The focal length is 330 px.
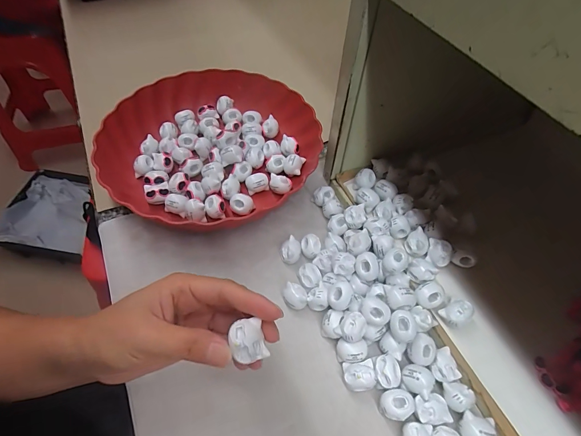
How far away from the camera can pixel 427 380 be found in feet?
0.852

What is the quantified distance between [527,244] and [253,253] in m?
0.371

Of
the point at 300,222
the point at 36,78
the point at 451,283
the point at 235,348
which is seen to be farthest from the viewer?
the point at 36,78

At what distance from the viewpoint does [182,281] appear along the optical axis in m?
0.215

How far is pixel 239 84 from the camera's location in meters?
0.436

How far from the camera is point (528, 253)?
43.8cm

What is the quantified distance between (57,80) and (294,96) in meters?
1.045

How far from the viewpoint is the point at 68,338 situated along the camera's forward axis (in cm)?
21.0

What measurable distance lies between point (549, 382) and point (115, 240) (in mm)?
415

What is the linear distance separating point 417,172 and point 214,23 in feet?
1.738

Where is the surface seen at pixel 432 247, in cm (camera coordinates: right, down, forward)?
(13.6, 2.9, 31.2)

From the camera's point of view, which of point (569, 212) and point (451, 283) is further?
point (569, 212)

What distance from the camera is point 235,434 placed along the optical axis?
252mm

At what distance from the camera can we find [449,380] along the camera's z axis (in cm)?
26.5

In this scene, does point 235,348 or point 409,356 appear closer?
point 235,348

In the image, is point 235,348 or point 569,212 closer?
point 235,348

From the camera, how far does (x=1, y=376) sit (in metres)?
0.225

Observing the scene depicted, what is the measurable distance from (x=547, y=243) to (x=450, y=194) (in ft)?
0.673

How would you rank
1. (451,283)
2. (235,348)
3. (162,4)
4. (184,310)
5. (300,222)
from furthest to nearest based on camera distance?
(162,4)
(300,222)
(451,283)
(184,310)
(235,348)

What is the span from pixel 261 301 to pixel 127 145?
0.963ft

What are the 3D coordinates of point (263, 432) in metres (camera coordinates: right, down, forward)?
(-0.021, 0.167, 0.255)

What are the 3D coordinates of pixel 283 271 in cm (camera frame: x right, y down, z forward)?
(-0.7, 5.4, 33.2)

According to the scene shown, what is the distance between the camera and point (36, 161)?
1295 millimetres
